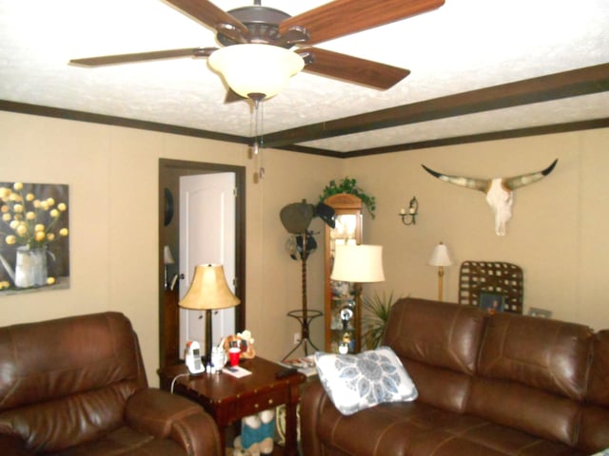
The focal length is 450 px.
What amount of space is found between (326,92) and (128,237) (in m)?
1.97

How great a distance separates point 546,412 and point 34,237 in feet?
11.0

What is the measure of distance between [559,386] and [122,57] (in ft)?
8.40

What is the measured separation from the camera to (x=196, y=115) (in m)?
3.50

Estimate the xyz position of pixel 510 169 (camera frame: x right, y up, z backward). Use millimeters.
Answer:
(1883, 535, -4129)

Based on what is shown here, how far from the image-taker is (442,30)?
1.92 metres

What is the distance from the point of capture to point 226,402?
2557mm

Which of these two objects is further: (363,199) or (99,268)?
(363,199)

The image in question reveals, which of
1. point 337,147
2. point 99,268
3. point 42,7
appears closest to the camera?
point 42,7

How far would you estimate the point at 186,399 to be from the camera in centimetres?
253

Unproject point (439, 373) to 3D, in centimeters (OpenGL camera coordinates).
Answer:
(84, -91, -283)

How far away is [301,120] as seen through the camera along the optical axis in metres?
3.67

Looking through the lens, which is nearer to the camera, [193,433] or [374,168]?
[193,433]

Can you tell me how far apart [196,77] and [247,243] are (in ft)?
7.15

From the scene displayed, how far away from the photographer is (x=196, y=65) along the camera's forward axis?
234 centimetres

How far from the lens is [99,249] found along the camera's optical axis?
11.4ft

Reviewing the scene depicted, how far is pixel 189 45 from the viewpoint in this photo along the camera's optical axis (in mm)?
2086

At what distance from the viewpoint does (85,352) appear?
2.58 metres

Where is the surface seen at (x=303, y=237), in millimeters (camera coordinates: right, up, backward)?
(-15, -104, -4719)

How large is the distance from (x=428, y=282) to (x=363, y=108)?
2196 mm

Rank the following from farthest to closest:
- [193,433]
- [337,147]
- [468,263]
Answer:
[337,147]
[468,263]
[193,433]

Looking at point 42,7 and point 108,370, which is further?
point 108,370

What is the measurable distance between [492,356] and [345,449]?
1.01 metres
